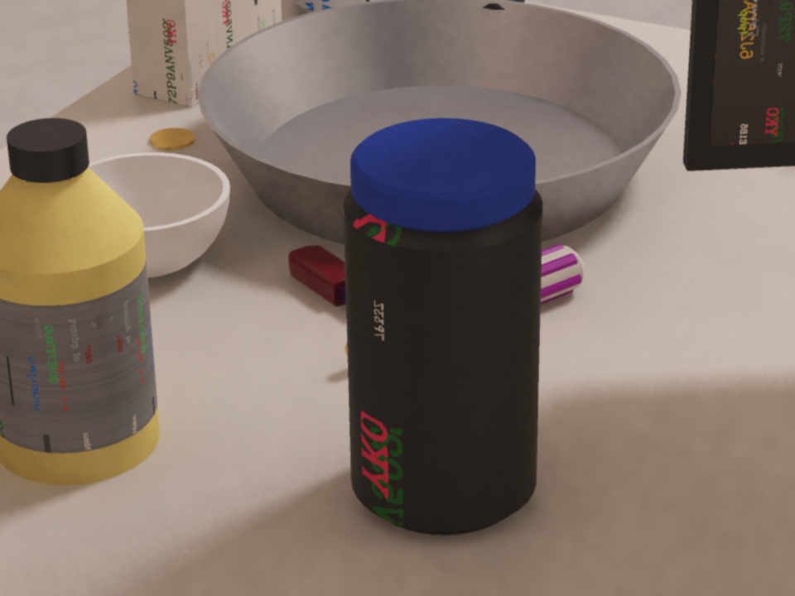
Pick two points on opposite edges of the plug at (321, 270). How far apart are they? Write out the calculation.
True size ≈ 1.9 cm
Opposite edges: (310, 288), (333, 254)
Size in pixels = √((333 − 310)² + (288 − 254)²) = 41 px
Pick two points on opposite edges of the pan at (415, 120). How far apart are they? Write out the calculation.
True size ≈ 22.3 cm
Opposite edges: (209, 123), (673, 118)
Size in pixels = √((673 − 209)² + (123 − 118)²) = 464 px
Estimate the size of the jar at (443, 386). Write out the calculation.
True size ≈ 15.5 cm
Opposite edges: (443, 118), (443, 534)
Size in pixels = 534 − 118 = 416 px
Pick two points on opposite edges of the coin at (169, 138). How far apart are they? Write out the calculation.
True size ≈ 2.3 cm
Opposite edges: (150, 138), (195, 138)
Size in pixels = 195 − 150 = 45 px
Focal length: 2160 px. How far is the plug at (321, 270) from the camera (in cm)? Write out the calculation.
Depth = focal length × true size / size in pixels = 2160 × 1.9 / 41 = 100.1 cm
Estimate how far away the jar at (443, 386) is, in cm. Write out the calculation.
Depth = focal length × true size / size in pixels = 2160 × 15.5 / 416 = 80.5 cm
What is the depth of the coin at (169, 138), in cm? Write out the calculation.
Depth = focal length × true size / size in pixels = 2160 × 2.3 / 45 = 110.4 cm
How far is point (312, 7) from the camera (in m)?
1.267
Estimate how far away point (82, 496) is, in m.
0.843
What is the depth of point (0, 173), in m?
1.096
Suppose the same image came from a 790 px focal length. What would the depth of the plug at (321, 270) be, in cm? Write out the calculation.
Depth = focal length × true size / size in pixels = 790 × 1.9 / 41 = 36.6 cm
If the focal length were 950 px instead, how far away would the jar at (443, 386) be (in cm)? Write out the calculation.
Depth = focal length × true size / size in pixels = 950 × 15.5 / 416 = 35.4 cm
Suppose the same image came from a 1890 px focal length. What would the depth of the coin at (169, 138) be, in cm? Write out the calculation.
Depth = focal length × true size / size in pixels = 1890 × 2.3 / 45 = 96.6 cm
